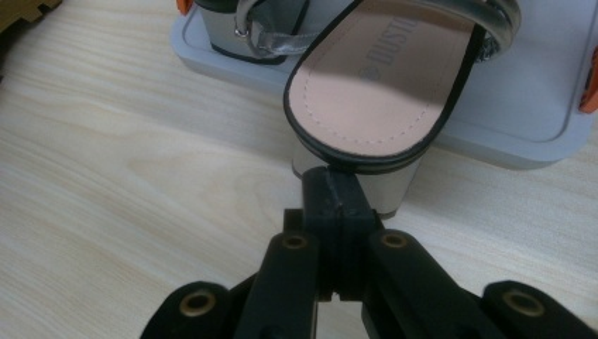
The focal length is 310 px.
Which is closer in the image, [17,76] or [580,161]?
[580,161]

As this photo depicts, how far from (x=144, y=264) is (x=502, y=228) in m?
0.190

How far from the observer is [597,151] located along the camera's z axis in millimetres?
147

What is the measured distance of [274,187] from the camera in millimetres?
173

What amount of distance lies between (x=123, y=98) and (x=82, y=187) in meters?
0.065

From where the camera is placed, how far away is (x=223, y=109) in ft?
0.630

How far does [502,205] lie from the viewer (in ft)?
0.487

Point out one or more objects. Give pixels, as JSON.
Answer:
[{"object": "sandal", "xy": [381, 85]}]

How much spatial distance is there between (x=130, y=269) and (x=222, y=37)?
0.473ft

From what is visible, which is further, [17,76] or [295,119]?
[17,76]

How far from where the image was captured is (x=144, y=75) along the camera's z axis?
211mm

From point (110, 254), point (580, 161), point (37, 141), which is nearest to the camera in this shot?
point (580, 161)

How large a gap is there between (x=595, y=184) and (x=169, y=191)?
0.724 feet

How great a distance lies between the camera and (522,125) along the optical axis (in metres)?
0.145

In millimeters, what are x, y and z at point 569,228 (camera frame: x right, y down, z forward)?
(125, 27, 141)

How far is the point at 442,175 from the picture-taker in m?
0.157

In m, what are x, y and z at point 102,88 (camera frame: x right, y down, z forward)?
(-0.139, -0.058, 0.216)

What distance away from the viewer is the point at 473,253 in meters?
0.145
